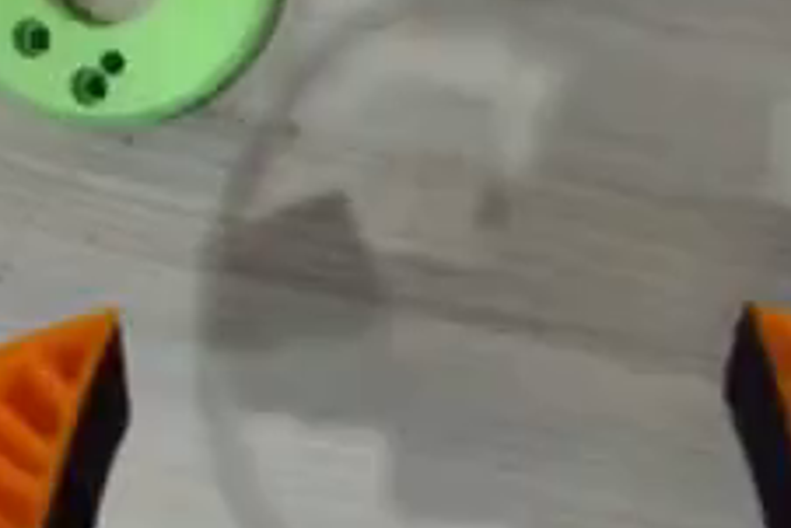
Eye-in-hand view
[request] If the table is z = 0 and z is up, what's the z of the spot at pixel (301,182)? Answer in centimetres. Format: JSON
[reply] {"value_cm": 0.0}
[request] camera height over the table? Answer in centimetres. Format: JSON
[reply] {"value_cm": 35.3}
